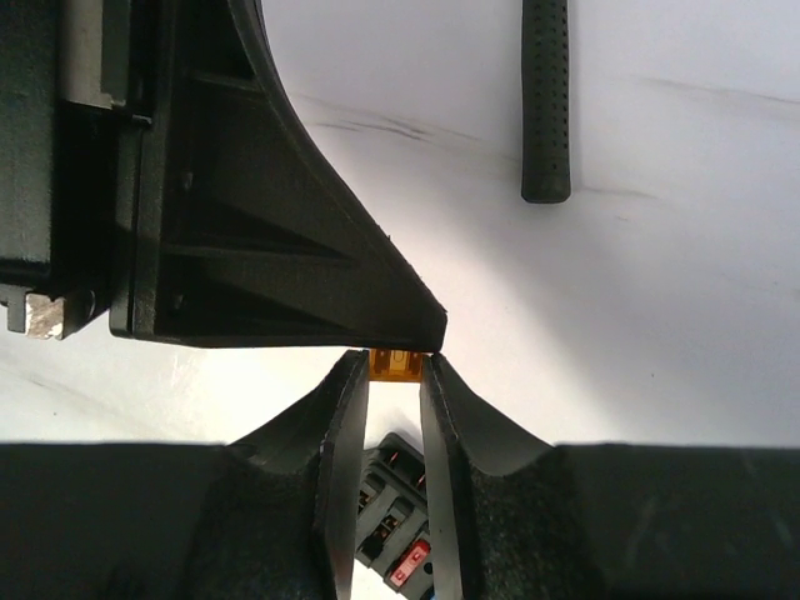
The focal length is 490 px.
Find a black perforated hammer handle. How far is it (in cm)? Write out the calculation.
Location: (545, 34)
Edge pixels: (523, 101), (568, 101)
Size in pixels = 568 - 523 = 45 px
Actual size: about 1.8 cm
Distance = focal length * actual size / size in pixels = 490 * 1.8 / 45 = 19.6 cm
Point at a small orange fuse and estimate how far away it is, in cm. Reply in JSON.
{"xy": [390, 365], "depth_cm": 15.1}
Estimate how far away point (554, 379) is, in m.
0.217
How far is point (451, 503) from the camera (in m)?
0.068
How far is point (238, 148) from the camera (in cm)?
11.8
